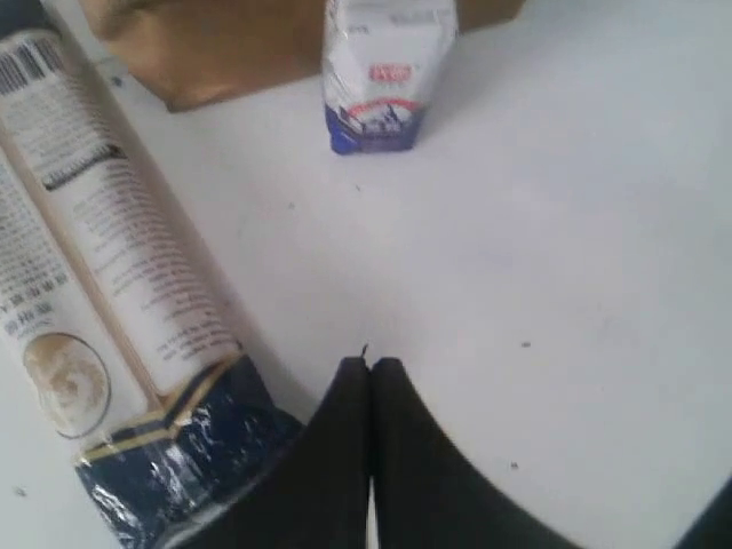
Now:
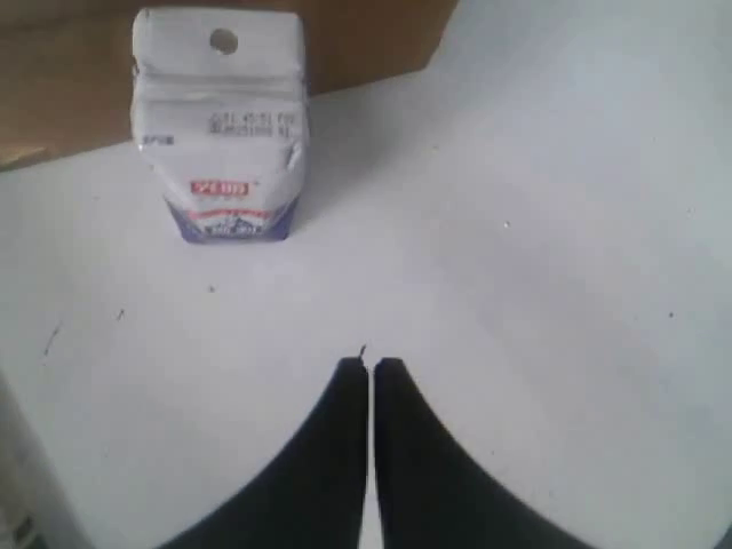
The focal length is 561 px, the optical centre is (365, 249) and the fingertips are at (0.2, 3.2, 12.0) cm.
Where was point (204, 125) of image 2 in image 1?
[387, 15]
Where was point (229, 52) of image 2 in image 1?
out of view
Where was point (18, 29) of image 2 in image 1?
out of view
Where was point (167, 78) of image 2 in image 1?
out of view
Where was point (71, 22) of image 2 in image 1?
out of view
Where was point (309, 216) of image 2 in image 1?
[432, 131]
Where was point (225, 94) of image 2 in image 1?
out of view
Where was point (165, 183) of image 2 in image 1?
[341, 82]
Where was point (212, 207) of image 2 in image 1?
[376, 97]
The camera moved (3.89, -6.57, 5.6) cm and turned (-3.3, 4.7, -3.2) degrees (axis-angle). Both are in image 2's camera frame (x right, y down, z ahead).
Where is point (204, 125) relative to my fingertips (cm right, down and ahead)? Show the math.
Same point in image 1: (387, 15)
Lens distortion: small
Corrected for the turn = (387, 15) rotated by (3.3, -4.7, 3.2) degrees = (355, -23)
Parallax in x = 355 - 204 = 151 px
Pixels from centre = 355 - 365 = -10 px
Depth = (focal length * move right - pixels from centre * move ahead) / parallax = (561 * 3.89 - (-10) * 5.6) / 151 = (2182.29 - (-56)) / 151 = 2238.29 / 151 = 14.8 cm
Right of the camera = (x - centre x) * depth / focal length = (204 - 365) * 14.8 / 561 = -4.2 cm
Down from the camera = (y - centre y) * depth / focal length = (125 - 249) * 14.8 / 561 = -3.3 cm
Offset = (right, down, depth) - fingertips = (-4.2, -3.3, 14.8) - (0.2, 3.2, 12.0) = (-4.4, -6.5, 2.8) cm
If I closed now, would that point be between the fingertips? no
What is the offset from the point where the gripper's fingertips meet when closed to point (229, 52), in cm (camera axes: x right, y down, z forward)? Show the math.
Same point in image 1: out of view, so can't triangulate
Estimated depth ≈ 15.9 cm
Right of the camera = (x - centre x) * depth / focal length = (229 - 365) * 15.9 / 561 = -3.9 cm
Down from the camera = (y - centre y) * depth / focal length = (52 - 249) * 15.9 / 561 = -5.6 cm
Offset = (right, down, depth) - fingertips = (-3.9, -5.6, 15.9) - (0.2, 3.2, 12.0) = (-4.1, -8.8, 3.9) cm
If I closed now, would that point be between the fingertips? no
